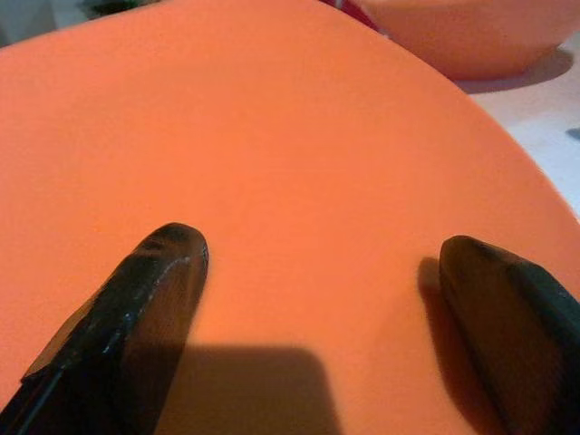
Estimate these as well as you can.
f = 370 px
How long would a straight line from pixel (18, 283) to pixel (237, 264) be, in centimetres? Leave out the unit.
5.6
Tell me the distance between the camera and pixel (216, 225). Give it in centimetres. Leave out the unit.
11.3
What is the distance between the camera and pixel (336, 352), in centimetres? Leave out the unit.
8.9
